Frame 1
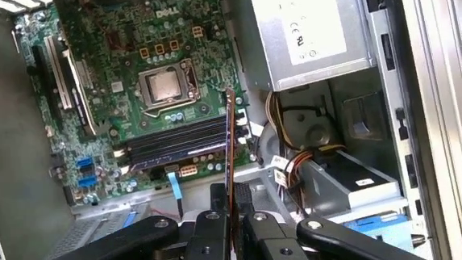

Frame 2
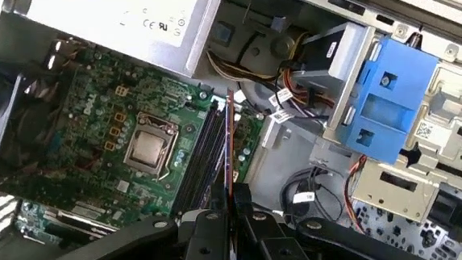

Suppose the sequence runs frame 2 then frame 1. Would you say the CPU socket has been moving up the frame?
Yes
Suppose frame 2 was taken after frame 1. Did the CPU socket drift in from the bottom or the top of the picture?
The top
